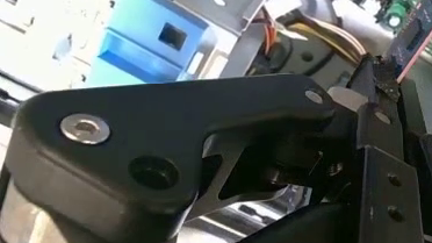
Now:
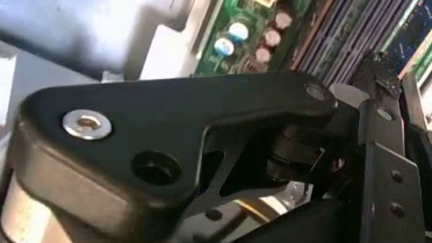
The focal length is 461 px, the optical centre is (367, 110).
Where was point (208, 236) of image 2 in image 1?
[301, 72]
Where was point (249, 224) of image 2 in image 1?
[331, 65]
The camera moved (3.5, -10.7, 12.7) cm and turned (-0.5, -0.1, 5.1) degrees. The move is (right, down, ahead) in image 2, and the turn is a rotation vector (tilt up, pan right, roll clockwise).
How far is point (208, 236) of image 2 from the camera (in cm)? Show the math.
Match in image 1: (301, 72)
Lens distortion: small
With the camera's turn undone = (301, 72) rotated by (0.5, 0.1, -5.1) degrees = (298, 74)
Disparity in y = 74 − 236 = -162 px
Pixels from centre = 74 − 110 = -36 px
Depth = (focal length × move down − pixels from centre × move ahead) / disparity = (461 × (-10.7) − (-36) × 12.7) / (-162) = (-4932.7 − (-457.2)) / (-162) = -4475.5 / (-162) = 27.6 cm
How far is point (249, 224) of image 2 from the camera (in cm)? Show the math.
Match in image 1: (331, 65)
Lens distortion: small
With the camera's turn undone = (331, 65) rotated by (0.5, 0.1, -5.1) degrees = (328, 64)
Disparity in y = 64 − 224 = -160 px
Pixels from centre = 64 − 110 = -46 px
Depth = (focal length × move down − pixels from centre × move ahead) / disparity = (461 × (-10.7) − (-46) × 12.7) / (-160) = (-4932.7 − (-584.2)) / (-160) = -4348.5 / (-160) = 27.2 cm
